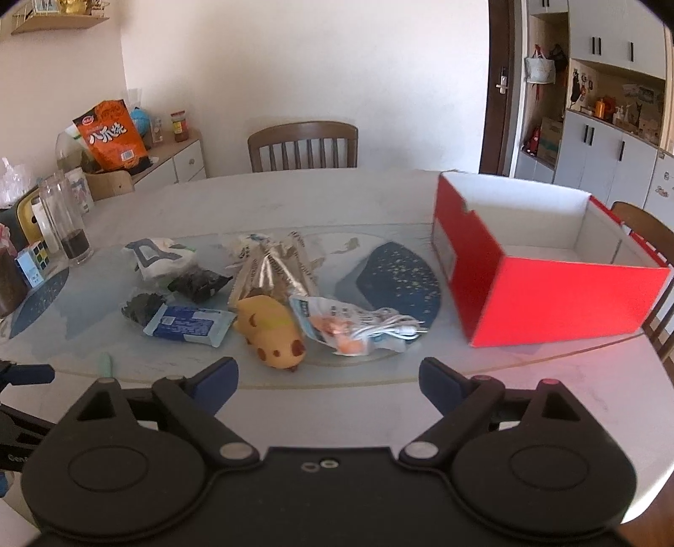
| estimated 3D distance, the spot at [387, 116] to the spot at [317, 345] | 123.1 centimeters. |
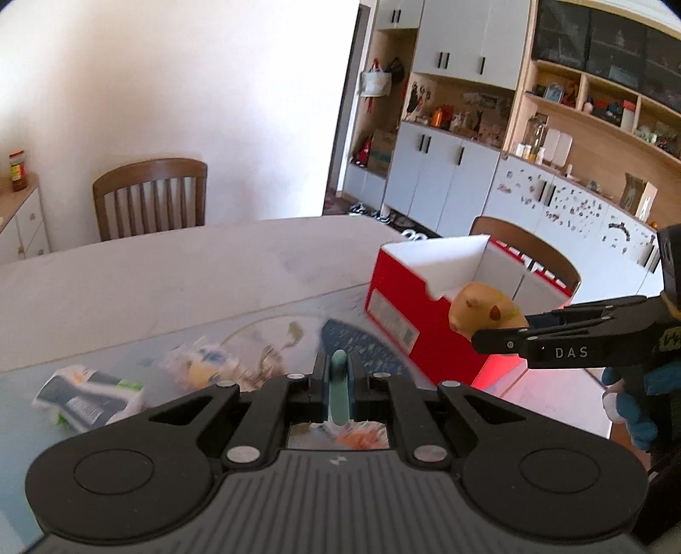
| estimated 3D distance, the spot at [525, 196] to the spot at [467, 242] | 167.7 centimeters. |
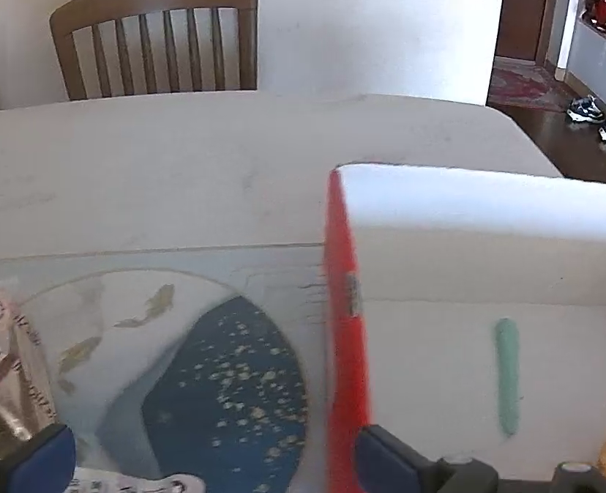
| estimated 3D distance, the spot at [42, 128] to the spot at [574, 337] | 60.0 centimeters. |
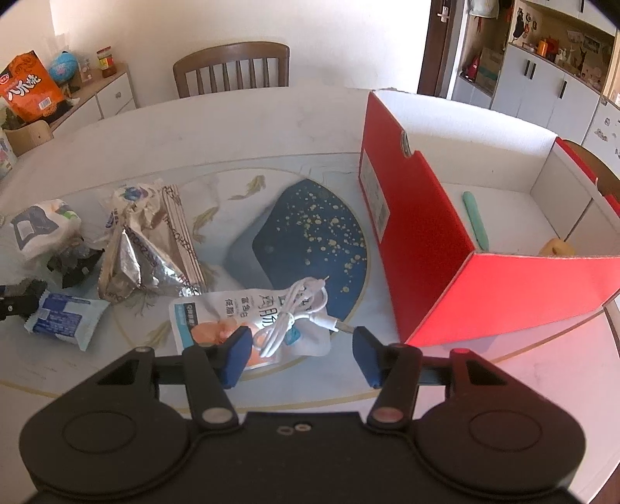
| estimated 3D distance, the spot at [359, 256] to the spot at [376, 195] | 5.9 centimeters. |
